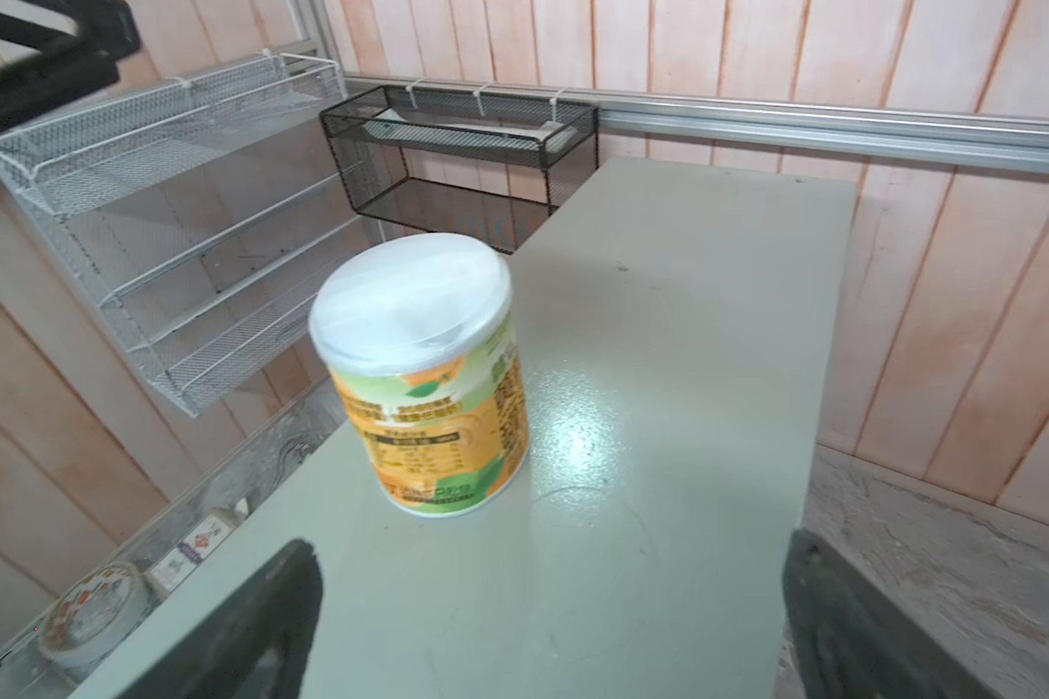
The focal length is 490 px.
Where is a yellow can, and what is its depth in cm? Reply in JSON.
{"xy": [412, 309], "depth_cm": 17.4}
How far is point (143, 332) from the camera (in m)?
0.623
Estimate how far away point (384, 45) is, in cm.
69.9
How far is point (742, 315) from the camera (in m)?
0.282
